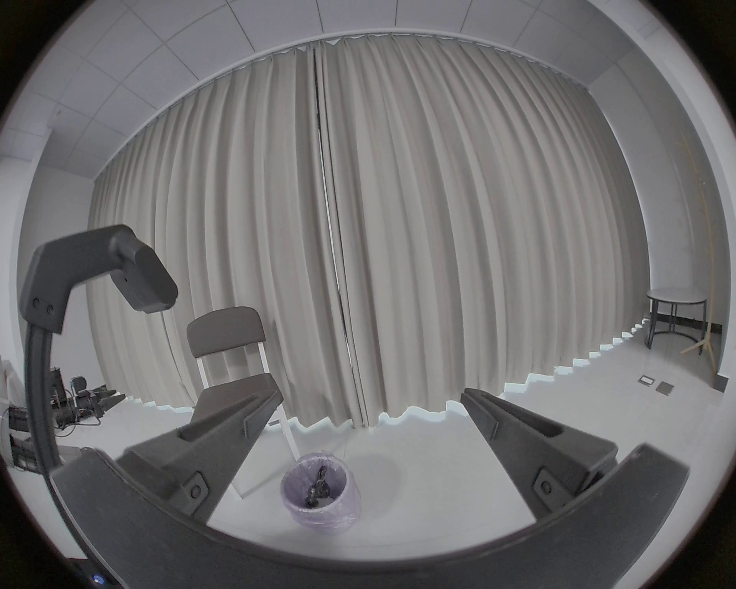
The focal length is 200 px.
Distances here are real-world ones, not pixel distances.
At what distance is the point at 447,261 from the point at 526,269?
1.635 feet

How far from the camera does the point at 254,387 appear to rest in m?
0.768

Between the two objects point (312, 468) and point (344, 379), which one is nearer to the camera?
point (312, 468)

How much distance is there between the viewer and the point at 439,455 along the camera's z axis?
0.735m

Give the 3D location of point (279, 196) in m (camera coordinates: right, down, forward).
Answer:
(-0.496, -0.547, 0.994)

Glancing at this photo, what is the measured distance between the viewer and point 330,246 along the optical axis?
3.169ft

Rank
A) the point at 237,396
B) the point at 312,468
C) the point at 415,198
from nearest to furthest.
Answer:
1. the point at 312,468
2. the point at 237,396
3. the point at 415,198

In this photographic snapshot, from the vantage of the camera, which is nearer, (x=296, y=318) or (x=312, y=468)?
(x=312, y=468)

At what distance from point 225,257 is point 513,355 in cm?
187.9

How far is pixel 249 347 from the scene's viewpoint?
3.375 ft

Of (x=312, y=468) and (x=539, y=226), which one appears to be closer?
(x=312, y=468)

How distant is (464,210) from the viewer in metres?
0.977

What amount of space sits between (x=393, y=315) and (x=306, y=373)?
1.977 ft

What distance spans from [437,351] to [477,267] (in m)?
0.506

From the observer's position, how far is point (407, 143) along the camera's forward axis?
2.989 feet

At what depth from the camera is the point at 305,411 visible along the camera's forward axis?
105.3 centimetres

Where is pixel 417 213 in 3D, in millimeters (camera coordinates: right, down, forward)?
(253, -409, 947)

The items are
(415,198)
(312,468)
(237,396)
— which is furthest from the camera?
(415,198)

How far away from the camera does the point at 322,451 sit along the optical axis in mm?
863

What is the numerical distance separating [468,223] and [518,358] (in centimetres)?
88.1

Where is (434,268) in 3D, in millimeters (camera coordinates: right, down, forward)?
(337, -127, 962)

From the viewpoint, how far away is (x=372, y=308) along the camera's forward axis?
1061 millimetres

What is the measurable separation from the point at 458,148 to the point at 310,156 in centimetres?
86.8
